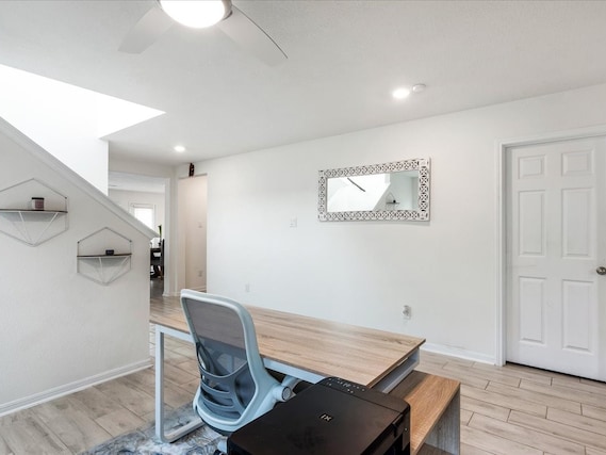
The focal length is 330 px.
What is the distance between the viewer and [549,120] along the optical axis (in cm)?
261

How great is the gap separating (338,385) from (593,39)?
240cm

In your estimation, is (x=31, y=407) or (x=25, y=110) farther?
(x=25, y=110)

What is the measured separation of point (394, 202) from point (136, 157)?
403 centimetres

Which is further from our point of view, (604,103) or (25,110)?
(25,110)

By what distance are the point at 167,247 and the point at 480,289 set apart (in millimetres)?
4974

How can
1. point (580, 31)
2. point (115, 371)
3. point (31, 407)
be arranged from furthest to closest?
point (115, 371), point (31, 407), point (580, 31)

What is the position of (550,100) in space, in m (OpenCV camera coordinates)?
(2.03, -1.04, 2.60)

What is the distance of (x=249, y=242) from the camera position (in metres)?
4.75

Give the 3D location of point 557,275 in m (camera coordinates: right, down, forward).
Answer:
(2.13, 0.40, 2.65)

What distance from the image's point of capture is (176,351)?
3.33m

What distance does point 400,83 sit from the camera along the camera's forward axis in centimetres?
246

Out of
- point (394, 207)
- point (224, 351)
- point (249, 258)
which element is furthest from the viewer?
point (249, 258)

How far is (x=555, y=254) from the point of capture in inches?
105

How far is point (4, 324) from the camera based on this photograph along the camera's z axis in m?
2.22

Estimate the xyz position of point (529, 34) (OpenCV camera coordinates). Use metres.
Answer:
(1.29, -1.09, 1.80)

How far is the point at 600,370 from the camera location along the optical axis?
247 centimetres

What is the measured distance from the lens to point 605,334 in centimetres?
244

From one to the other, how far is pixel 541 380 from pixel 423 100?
250cm

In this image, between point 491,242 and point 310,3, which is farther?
point 491,242

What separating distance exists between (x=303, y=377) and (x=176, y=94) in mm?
2516

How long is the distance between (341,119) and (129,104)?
95.5 inches

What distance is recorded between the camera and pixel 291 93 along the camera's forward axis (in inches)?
106
